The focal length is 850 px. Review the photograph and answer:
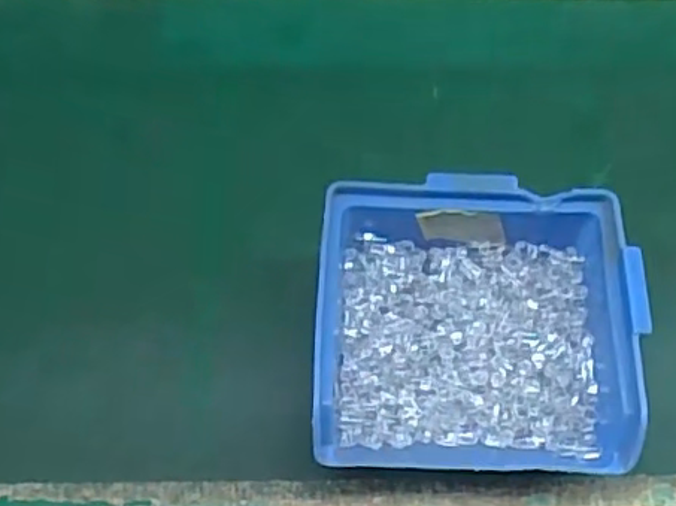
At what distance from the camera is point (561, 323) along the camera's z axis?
296 mm

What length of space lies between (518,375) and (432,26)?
0.587 ft

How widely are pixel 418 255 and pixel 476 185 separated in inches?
1.38

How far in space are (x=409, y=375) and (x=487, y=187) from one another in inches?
2.76

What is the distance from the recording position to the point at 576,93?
0.371 metres

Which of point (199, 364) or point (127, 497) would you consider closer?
point (127, 497)

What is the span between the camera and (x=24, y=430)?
298mm

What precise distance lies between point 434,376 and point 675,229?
126 millimetres

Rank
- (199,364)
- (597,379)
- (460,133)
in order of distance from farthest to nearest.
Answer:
(460,133)
(199,364)
(597,379)

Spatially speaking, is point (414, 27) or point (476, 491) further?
point (414, 27)

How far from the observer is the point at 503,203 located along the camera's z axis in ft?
0.955

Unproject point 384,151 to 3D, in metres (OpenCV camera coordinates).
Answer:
(0.020, -0.043, 0.365)

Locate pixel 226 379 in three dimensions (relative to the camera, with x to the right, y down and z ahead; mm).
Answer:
(-41, 46, 310)

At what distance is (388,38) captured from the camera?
1.280 feet

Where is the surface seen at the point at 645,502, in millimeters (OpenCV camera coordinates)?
(105, 85, 280)

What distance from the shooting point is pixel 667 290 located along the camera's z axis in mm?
326

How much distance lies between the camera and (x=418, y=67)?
383mm

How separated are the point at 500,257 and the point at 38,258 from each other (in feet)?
0.592

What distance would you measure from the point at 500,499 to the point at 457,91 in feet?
0.596

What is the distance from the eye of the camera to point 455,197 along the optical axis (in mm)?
293

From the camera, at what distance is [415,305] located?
30.5cm

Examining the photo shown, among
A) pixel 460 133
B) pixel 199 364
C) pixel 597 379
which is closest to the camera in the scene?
pixel 597 379
